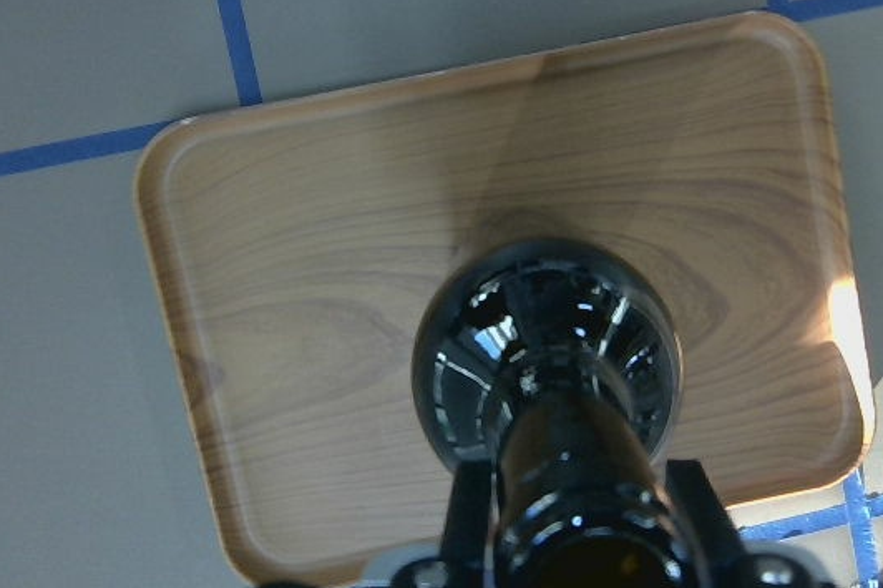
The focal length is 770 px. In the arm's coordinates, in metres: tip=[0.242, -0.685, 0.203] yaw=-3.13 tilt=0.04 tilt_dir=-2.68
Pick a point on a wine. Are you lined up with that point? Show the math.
Wine: pixel (548, 329)
Where the gripper would land: (532, 316)
Gap right in the picture ≈ -0.004 m
Gap up in the picture ≈ 0.030 m
Picture right, in the arm's axes = (cos(yaw), sin(yaw)) = (cos(-3.13), sin(-3.13)) = (-1.000, -0.012)
Picture up, in the arm's axes = (-sin(yaw), cos(yaw)) = (0.012, -1.000)
Move = gap right * picture right + gap up * picture up = -0.004 * (-1.000, -0.012) + 0.030 * (0.012, -1.000) = (0.004, -0.030) m
Target = tip + move = (0.242, -0.685) + (0.004, -0.030) = (0.246, -0.715) m
Length of the move = sqrt(0.004^2 + (-0.030)^2) = 0.030 m
Lined up (within 0.02 m)? 0.030 >= 0.02, so no
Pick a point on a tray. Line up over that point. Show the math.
Tray: pixel (317, 246)
Where the gripper would land: (532, 316)
Gap right in the picture ≈ -0.098 m
Gap up in the picture ≈ 0.035 m
Picture right, in the arm's axes = (cos(yaw), sin(yaw)) = (cos(-3.13), sin(-3.13)) = (-1.000, -0.012)
Picture up, in the arm's axes = (-sin(yaw), cos(yaw)) = (0.012, -1.000)
Move = gap right * picture right + gap up * picture up = -0.098 * (-1.000, -0.012) + 0.035 * (0.012, -1.000) = (0.098, -0.034) m
Target = tip + move = (0.242, -0.685) + (0.098, -0.034) = (0.340, -0.719) m
Length of the move = sqrt(0.098^2 + (-0.034)^2) = 0.104 m
Lined up to begin with (within 0.02 m)? 0.104 >= 0.02, so no
